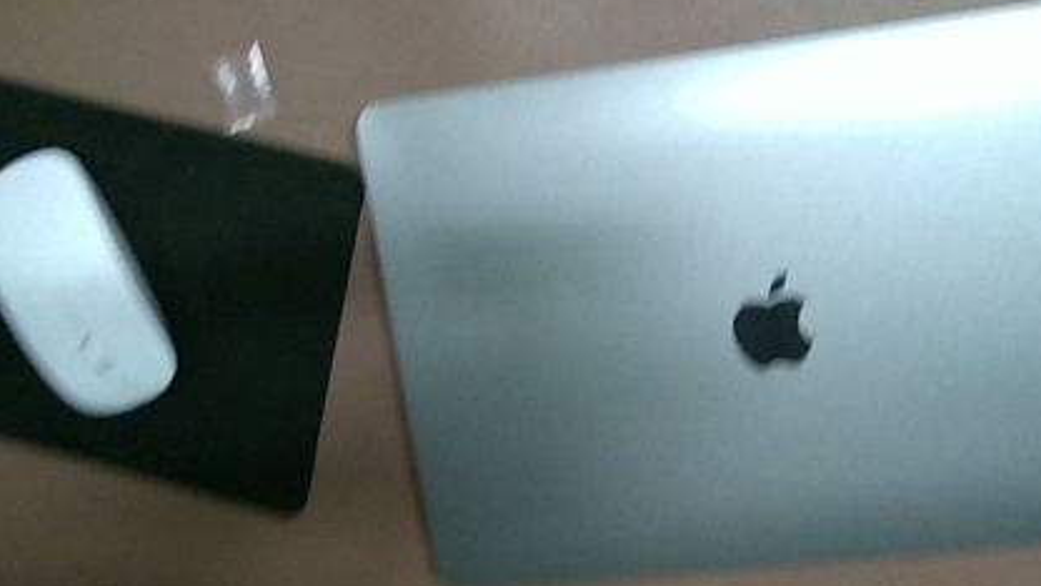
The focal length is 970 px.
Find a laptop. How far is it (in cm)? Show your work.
Position in the image: (809, 296)
Edges: (759, 46), (835, 556)
Span in pixels = sqrt((835 - 759)^2 + (556 - 46)^2) = 516 px
Physical span ≈ 20.9 cm
Depth = focal length * physical span / span in pixels = 970 * 20.9 / 516 = 39.3 cm
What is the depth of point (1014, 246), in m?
0.369
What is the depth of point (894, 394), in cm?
38.6
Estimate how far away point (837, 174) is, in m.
0.370
